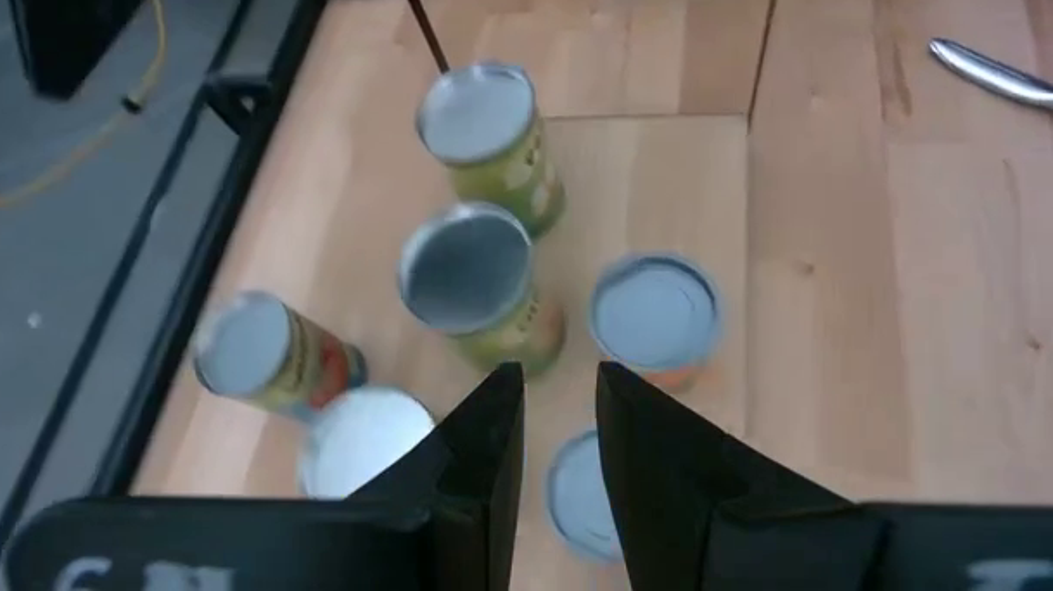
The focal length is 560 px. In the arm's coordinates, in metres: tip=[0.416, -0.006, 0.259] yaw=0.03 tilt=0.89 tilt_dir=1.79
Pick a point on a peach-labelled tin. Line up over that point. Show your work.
Peach-labelled tin: pixel (656, 308)
Spot straight below the gripper: (622, 532)
Offset right in the image ≈ 0.031 m
Offset up in the image ≈ 0.093 m
Image right, in the arm's axes = (cos(yaw), sin(yaw)) = (cos(0.03), sin(0.03)) = (1.000, 0.030)
Image up, in the arm's axes = (-sin(yaw), cos(yaw)) = (-0.030, 1.000)
Move = offset right * image right + offset up * image up = 0.031 * (1.000, 0.030) + 0.093 * (-0.030, 1.000) = (0.028, 0.094) m
Goal = tip + move = (0.416, -0.006) + (0.028, 0.094) = (0.444, 0.088) m
Distance to move = sqrt(0.028^2 + 0.094^2) = 0.098 m
Already lined up (within 0.02 m)? 0.098 >= 0.02, so no
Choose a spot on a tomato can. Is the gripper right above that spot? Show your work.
Tomato can: pixel (270, 360)
Spot straight below the gripper: (622, 532)
Offset right in the image ≈ -0.171 m
Offset up in the image ≈ 0.074 m
Image right, in the arm's axes = (cos(yaw), sin(yaw)) = (cos(0.03), sin(0.03)) = (1.000, 0.030)
Image up, in the arm's axes = (-sin(yaw), cos(yaw)) = (-0.030, 1.000)
Move = offset right * image right + offset up * image up = -0.171 * (1.000, 0.030) + 0.074 * (-0.030, 1.000) = (-0.173, 0.069) m
Goal = tip + move = (0.416, -0.006) + (-0.173, 0.069) = (0.243, 0.063) m
Distance to move = sqrt((-0.173)^2 + 0.069^2) = 0.186 m
Lined up (within 0.02 m)? 0.186 >= 0.02, so no
